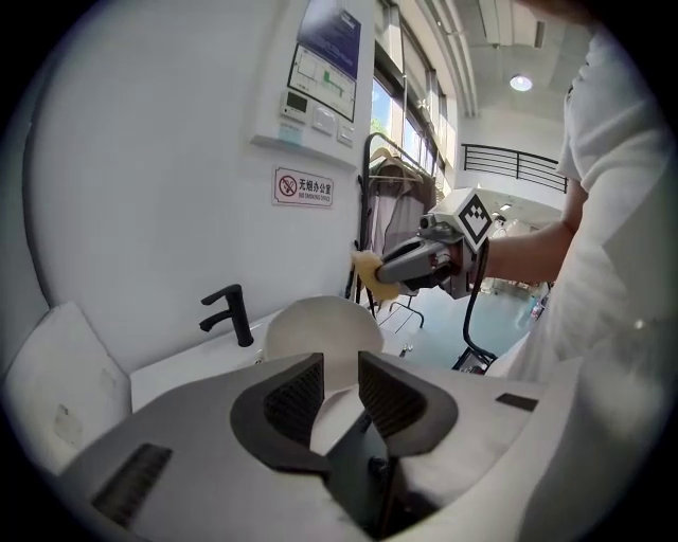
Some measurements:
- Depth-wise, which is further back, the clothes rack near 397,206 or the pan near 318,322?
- The clothes rack.
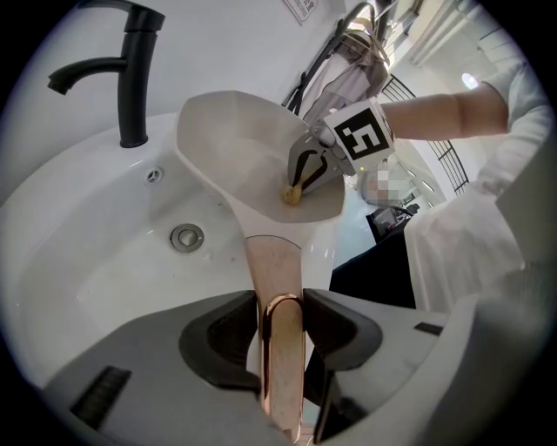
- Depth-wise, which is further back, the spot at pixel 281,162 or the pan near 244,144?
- The spot at pixel 281,162.
